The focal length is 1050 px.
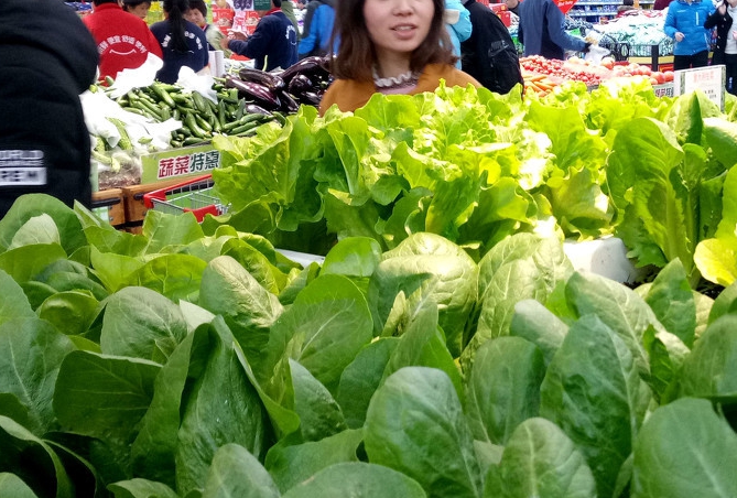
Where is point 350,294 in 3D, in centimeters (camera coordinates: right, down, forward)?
(-1, 3, 77)

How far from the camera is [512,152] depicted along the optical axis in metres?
1.83

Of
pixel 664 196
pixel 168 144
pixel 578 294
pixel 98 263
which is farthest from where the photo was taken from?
pixel 168 144

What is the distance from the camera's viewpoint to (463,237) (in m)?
1.66

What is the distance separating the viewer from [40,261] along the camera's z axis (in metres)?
1.05

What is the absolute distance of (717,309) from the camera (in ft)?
2.29

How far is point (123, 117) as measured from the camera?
4.84 metres

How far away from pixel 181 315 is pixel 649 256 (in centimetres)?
89

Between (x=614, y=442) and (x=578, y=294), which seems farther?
(x=578, y=294)

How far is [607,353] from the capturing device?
0.58m

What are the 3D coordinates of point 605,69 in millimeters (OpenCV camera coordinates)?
(1546, -1172, 6761)

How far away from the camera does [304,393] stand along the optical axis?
65 cm

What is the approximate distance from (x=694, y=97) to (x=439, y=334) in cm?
98

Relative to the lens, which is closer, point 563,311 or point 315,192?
point 563,311

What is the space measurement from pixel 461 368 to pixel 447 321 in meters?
0.05

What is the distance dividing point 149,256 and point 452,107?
121 cm

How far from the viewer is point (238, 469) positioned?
57 centimetres

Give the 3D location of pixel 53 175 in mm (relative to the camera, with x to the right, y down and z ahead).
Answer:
(-538, -126, 1902)

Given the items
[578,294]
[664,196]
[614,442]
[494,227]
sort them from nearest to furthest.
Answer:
[614,442], [578,294], [664,196], [494,227]

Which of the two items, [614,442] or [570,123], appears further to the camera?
[570,123]

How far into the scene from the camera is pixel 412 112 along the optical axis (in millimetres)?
2177

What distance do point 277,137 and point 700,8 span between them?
33.0 feet

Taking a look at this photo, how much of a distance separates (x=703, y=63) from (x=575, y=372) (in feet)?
38.3
